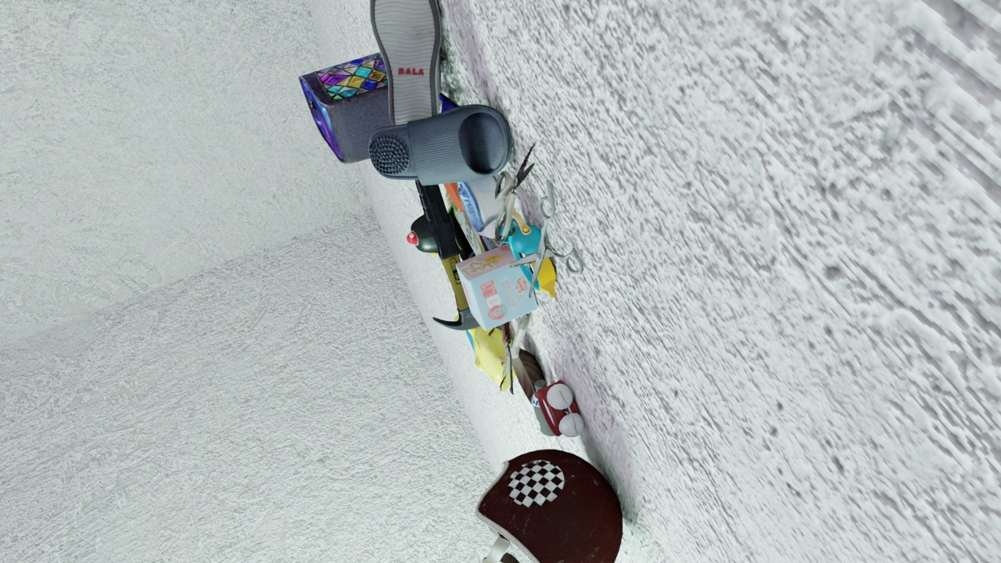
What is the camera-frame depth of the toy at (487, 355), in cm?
147.1
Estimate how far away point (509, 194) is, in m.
0.89
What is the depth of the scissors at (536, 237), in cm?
87.6
